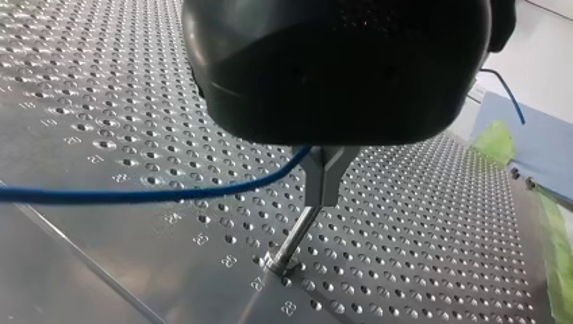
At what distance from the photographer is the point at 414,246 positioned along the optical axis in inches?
12.91

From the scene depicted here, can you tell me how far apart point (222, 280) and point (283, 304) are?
0.034 metres

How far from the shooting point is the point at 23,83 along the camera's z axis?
0.272 m

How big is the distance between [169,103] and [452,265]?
26.6cm

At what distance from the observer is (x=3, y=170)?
0.201m

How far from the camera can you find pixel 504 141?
0.793 metres

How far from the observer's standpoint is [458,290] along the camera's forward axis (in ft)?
0.994

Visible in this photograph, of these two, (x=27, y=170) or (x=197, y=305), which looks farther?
(x=27, y=170)

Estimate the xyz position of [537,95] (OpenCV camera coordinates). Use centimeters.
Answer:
(71.2, -23.1, 119.2)

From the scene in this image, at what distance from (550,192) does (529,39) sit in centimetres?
64.4

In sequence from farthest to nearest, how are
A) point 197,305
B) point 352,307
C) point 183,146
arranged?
point 183,146, point 352,307, point 197,305

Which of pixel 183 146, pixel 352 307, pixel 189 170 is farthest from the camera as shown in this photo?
pixel 183 146

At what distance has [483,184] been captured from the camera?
57.4cm

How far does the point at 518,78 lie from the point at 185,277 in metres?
1.278

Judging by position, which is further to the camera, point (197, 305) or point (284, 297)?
point (284, 297)

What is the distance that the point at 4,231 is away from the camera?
0.569 ft

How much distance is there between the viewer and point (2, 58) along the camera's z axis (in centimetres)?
28.4

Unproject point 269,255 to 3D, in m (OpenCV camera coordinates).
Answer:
(-0.012, 0.047, 0.237)

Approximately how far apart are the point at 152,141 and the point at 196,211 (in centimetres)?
7.4

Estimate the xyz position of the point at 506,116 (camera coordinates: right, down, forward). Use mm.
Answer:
(536, -145, 1029)

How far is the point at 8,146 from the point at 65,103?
0.231 ft

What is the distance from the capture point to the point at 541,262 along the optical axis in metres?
0.426
